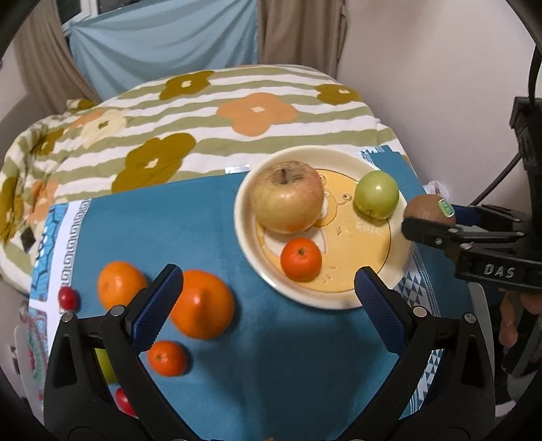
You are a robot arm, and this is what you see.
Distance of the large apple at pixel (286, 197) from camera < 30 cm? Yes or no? Yes
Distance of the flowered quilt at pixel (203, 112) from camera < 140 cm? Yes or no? Yes
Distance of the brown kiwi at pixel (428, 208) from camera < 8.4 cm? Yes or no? No
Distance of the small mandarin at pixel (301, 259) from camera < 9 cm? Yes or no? No
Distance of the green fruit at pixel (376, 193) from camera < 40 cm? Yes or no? Yes
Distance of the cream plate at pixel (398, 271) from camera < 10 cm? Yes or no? No
